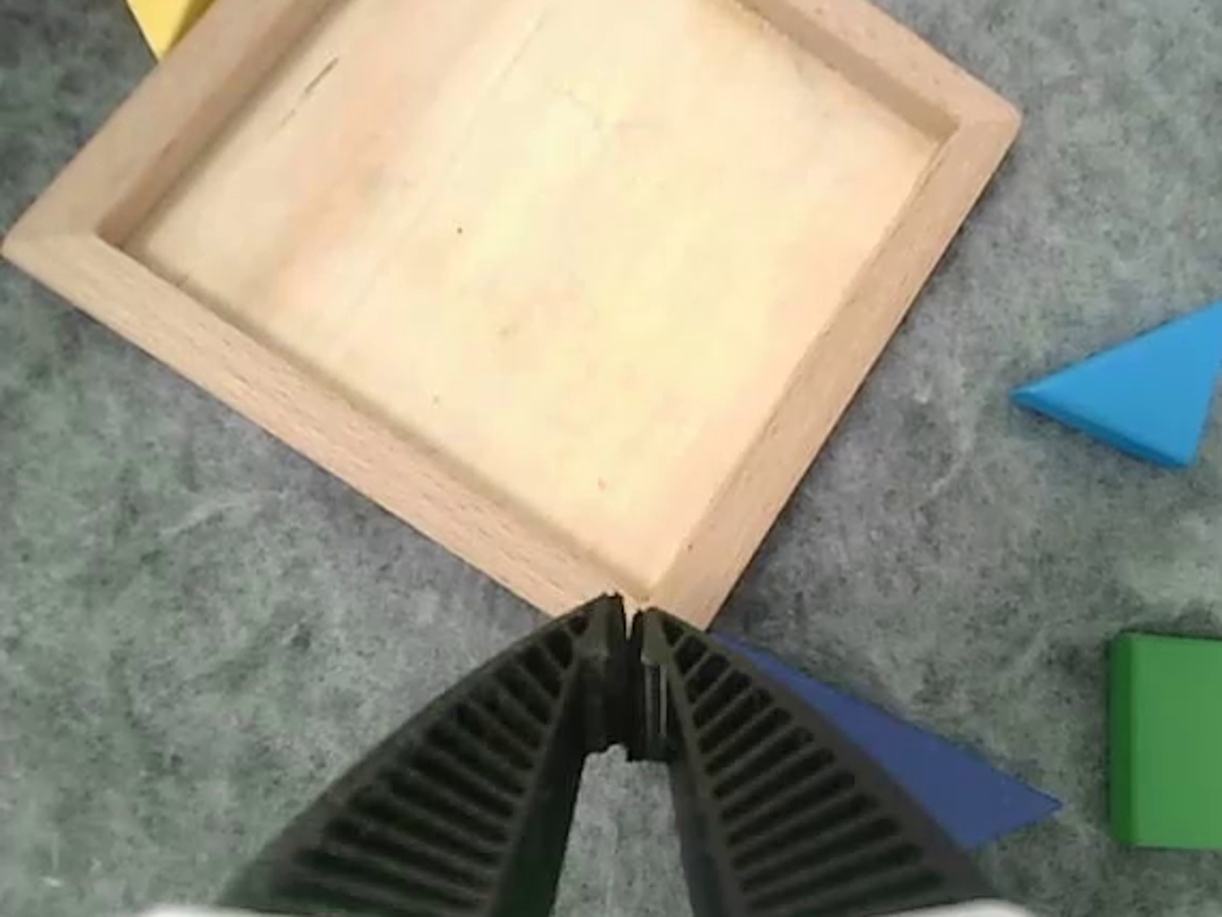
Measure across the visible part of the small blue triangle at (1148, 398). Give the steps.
Physical span ≈ 2.4 cm
Edges: (1124, 343), (1178, 466)
Span in pixels = √((1178 - 1124)² + (466 - 343)²) = 134 px
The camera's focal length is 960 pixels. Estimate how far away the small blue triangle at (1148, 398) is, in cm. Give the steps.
Distance from the camera = focal length · physical span / span in pixels = 960 · 2.4 / 134 = 17.2 cm
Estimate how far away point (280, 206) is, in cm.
15.9
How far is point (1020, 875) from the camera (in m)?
0.163
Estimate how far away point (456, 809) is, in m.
0.086
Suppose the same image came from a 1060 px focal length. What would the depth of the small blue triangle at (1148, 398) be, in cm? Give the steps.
Distance from the camera = focal length · physical span / span in pixels = 1060 · 2.4 / 134 = 19.0 cm
